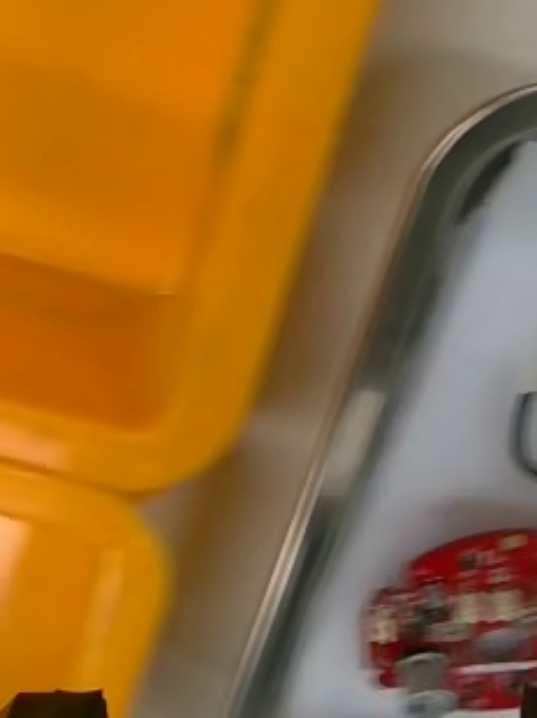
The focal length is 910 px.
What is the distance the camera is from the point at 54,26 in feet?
0.76

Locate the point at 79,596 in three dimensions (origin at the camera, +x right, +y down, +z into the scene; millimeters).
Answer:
(-63, 79, 317)

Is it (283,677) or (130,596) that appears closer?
(130,596)

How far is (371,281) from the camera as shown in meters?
0.26

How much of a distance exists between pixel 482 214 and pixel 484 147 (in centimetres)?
3.5

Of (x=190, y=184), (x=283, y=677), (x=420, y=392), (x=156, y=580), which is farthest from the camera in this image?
(x=283, y=677)

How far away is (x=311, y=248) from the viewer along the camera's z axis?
0.26 m

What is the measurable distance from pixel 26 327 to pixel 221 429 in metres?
0.06

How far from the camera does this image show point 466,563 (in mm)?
283

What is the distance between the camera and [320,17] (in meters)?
0.17

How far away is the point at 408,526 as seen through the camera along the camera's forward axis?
0.963 feet

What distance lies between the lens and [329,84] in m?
0.17

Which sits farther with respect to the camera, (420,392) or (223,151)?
(420,392)

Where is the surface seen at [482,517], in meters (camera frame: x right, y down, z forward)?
(0.069, 0.050, 0.292)

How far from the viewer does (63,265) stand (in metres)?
0.26

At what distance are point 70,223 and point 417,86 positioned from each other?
10.3 cm

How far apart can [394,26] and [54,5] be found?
87 millimetres

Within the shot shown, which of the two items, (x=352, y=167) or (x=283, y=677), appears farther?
(x=283, y=677)

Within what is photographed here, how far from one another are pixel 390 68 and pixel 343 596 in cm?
17.1

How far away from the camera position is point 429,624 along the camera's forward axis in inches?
11.76

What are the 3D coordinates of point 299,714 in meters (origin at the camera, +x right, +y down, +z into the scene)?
(0.011, 0.124, 0.329)

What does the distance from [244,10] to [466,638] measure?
0.686 ft

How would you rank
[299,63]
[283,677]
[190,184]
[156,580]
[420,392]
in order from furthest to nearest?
1. [283,677]
2. [420,392]
3. [190,184]
4. [156,580]
5. [299,63]
